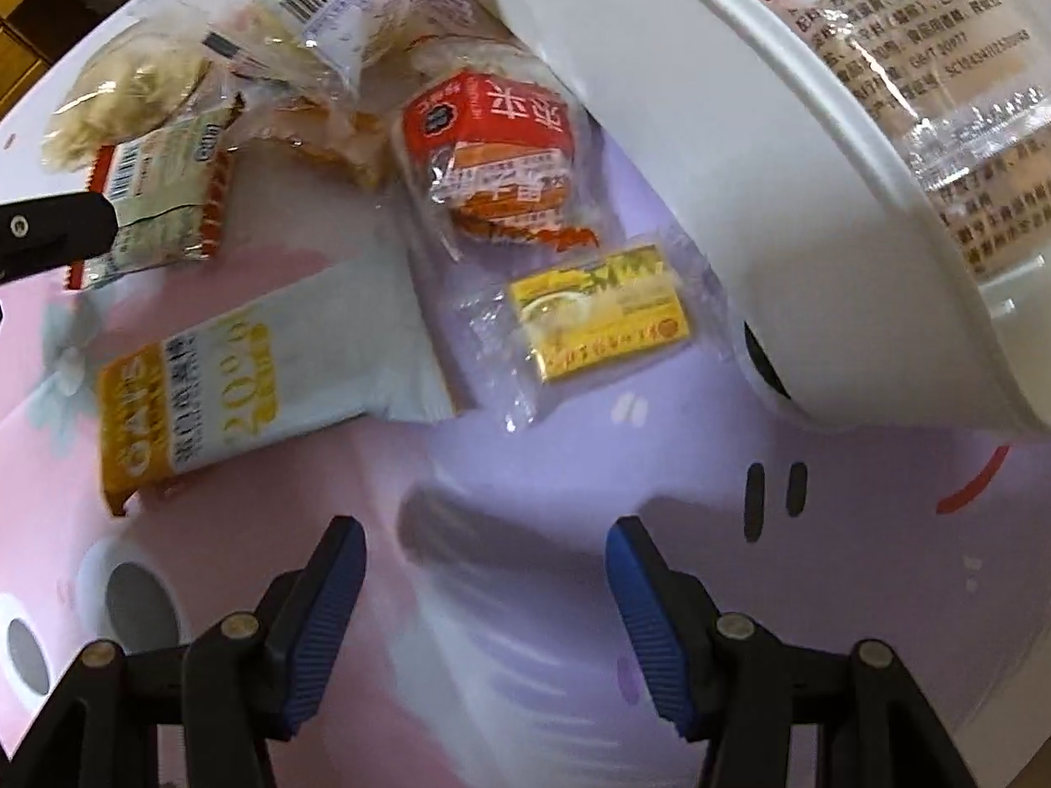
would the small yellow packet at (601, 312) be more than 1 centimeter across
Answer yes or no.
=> yes
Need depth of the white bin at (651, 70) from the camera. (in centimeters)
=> about 9.6 centimeters
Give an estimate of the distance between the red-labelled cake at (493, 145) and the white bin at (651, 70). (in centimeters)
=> about 4.4 centimeters
